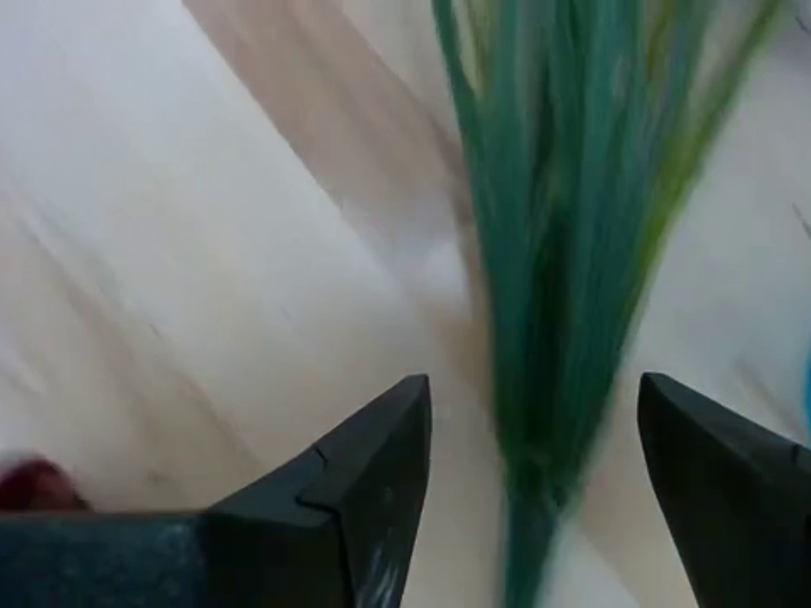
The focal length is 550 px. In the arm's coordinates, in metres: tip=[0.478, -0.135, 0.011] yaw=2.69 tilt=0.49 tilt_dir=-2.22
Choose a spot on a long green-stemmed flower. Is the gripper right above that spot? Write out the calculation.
Long green-stemmed flower: pixel (592, 103)
Spot straight below the gripper: (532, 395)
Gap right in the image ≈ 0.013 m
Gap up in the image ≈ 0.063 m
Image right, in the arm's axes = (cos(yaw), sin(yaw)) = (cos(2.69), sin(2.69)) = (-0.900, 0.436)
Image up, in the arm's axes = (-sin(yaw), cos(yaw)) = (-0.436, -0.900)
Move = gap right * image right + gap up * image up = 0.013 * (-0.900, 0.436) + 0.063 * (-0.436, -0.900) = (-0.039, -0.051) m
Target = tip + move = (0.478, -0.135) + (-0.039, -0.051) = (0.439, -0.186) m
Distance to move = sqrt((-0.039)^2 + (-0.051)^2) = 0.064 m
Lined up (within 0.02 m)? 0.064 >= 0.02, so no
